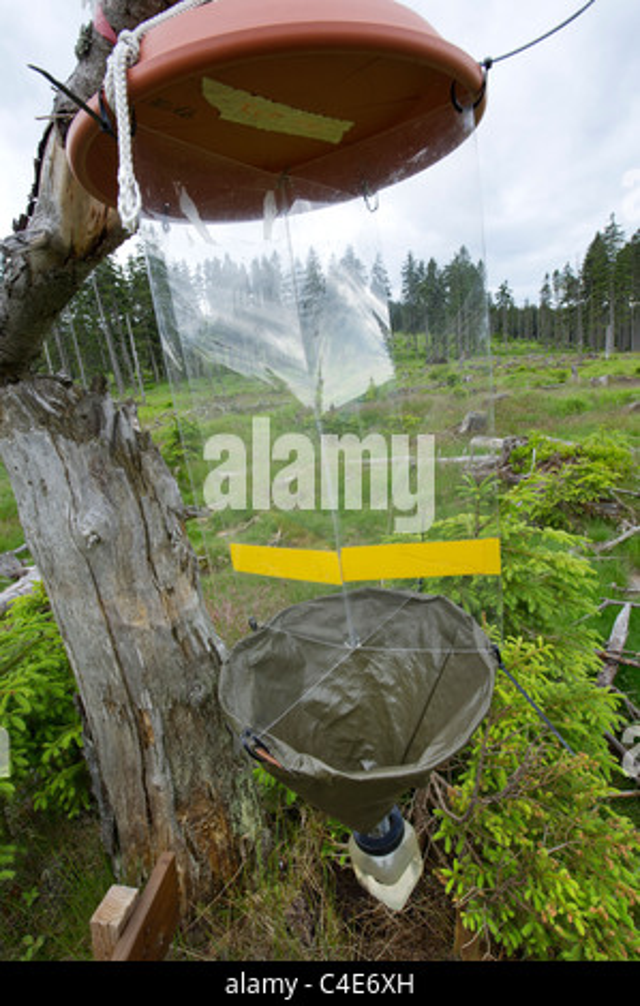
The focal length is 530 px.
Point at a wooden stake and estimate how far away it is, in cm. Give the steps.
Position in the image: (153, 917)
Edge pixels: (135, 959), (174, 855)
Apparent span = sqrt((174 - 135)^2 + (959 - 855)^2) = 111 px
Actual span: about 15.6 cm
Depth = focal length * actual span / apparent span = 530 * 15.6 / 111 = 74.5 cm
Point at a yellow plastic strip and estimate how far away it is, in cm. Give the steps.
Position in the image: (373, 561)
Edge pixels: (234, 564), (499, 557)
Apparent span = sqrt((499 - 234)^2 + (564 - 557)^2) = 265 px
Actual span: about 37.7 cm
Depth = focal length * actual span / apparent span = 530 * 37.7 / 265 = 75.4 cm
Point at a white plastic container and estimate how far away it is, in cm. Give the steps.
Position in the image: (388, 870)
Edge pixels: (358, 878), (420, 861)
Apparent span = sqrt((420 - 358)^2 + (878 - 861)^2) = 64 px
Actual span: about 9.0 cm
Depth = focal length * actual span / apparent span = 530 * 9.0 / 64 = 74.5 cm
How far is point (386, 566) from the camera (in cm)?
75.8
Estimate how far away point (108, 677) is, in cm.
85.0
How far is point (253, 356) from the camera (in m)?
0.738
